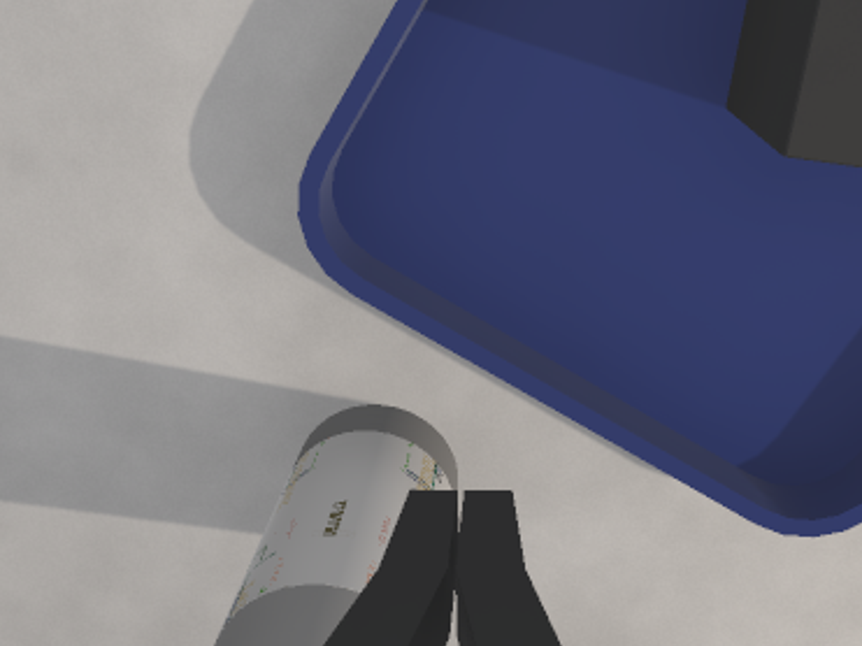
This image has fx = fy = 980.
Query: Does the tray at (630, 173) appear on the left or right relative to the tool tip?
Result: right
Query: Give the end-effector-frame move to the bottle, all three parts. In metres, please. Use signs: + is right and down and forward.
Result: -0.031, 0.031, 0.046
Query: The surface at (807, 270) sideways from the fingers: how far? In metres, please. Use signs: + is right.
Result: 0.082
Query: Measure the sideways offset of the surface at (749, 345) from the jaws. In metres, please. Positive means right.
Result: 0.069
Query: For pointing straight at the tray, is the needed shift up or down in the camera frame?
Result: up
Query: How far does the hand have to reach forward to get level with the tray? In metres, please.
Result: 0.101
